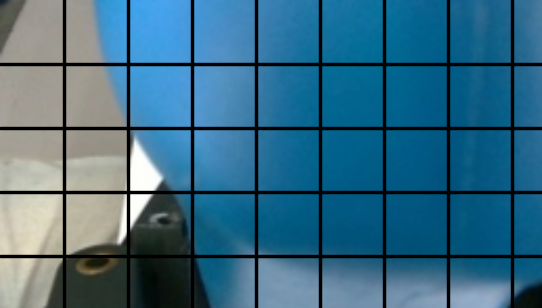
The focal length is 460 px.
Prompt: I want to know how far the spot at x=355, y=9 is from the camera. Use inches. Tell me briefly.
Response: Roughly 1.6 in.

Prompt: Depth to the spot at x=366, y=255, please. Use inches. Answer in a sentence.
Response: I'd estimate 2.0 in.

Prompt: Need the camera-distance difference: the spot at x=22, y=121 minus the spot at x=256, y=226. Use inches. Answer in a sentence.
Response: It's 42.5 in deeper.

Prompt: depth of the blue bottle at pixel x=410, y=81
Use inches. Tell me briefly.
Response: About 1.7 in from the camera.

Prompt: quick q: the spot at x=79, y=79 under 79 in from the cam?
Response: yes

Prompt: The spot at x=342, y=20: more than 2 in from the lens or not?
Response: no

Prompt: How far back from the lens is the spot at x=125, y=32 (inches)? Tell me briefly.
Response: Estimated at 1.9 in.

